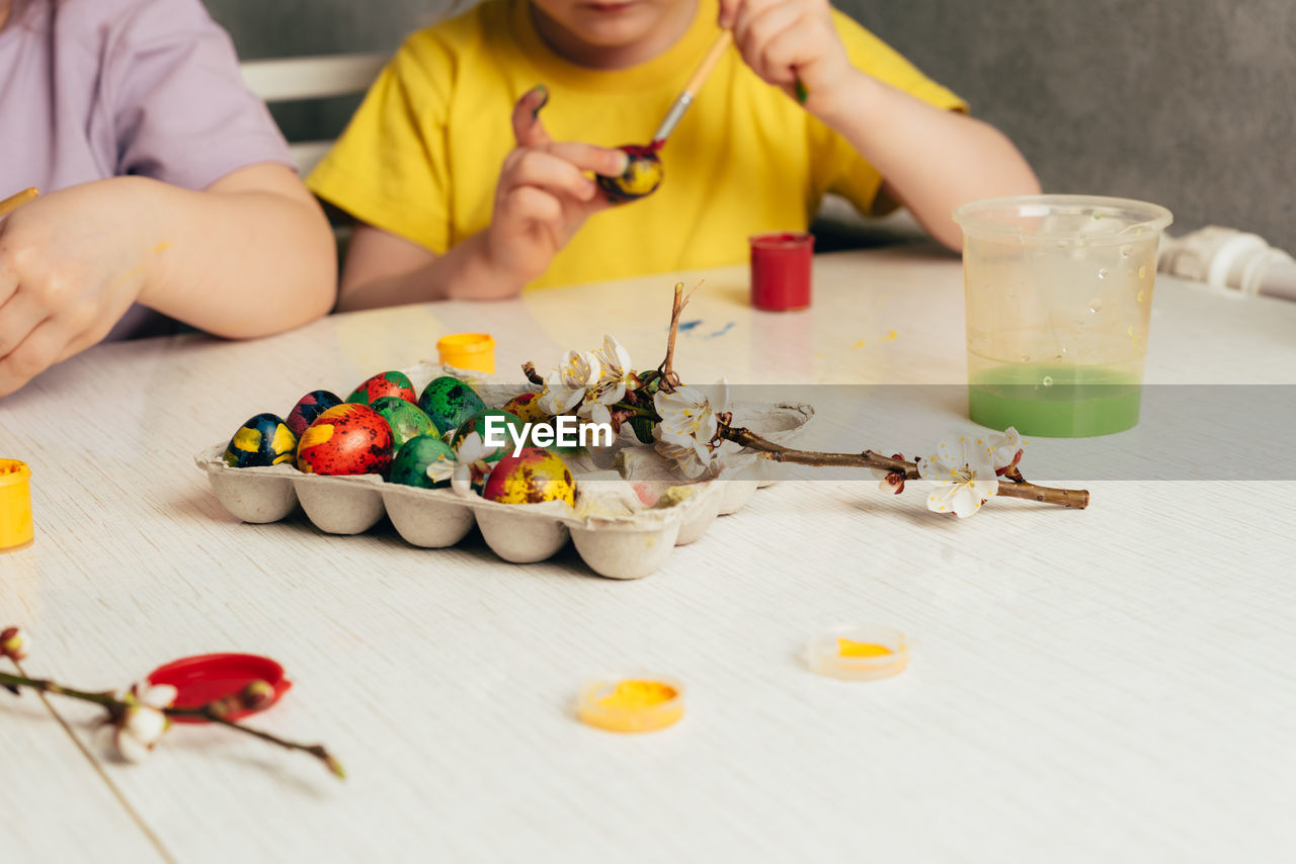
The distance of the red plastic lid near column 218, row 680 from the cardboard egg tray near column 521, row 525 is about 11.3 cm.
The cardboard egg tray near column 521, row 525 appears at a camera distance of 60.9 cm.
Judging by eye, the plastic cup near column 1058, row 310 is 73.2 cm from the camera.
The distance of the yellow paint lid near column 859, row 653 from the paintbrush near column 693, row 88 is about 57.4 cm.
The distance between the camera and the yellow paint lid near column 859, row 653 comes out to 55.4 cm.
Point column 1158, row 714 sits 52.2 cm from the camera.
